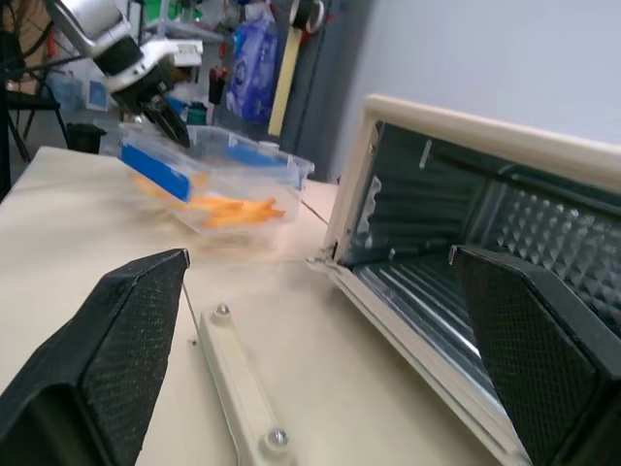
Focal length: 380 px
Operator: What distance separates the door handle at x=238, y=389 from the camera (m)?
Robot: About 0.221 m.
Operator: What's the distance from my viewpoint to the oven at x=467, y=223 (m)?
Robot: About 0.446 m.
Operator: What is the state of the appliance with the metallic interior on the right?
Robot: The appliance is open, with its interior exposed.
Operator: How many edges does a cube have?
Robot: Twelve edges
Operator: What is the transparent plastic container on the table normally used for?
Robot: It is normally used for storing or carrying items.
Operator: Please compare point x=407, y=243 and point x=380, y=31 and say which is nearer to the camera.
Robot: Point x=407, y=243.
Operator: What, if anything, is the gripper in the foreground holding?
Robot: The gripper is not holding anything.
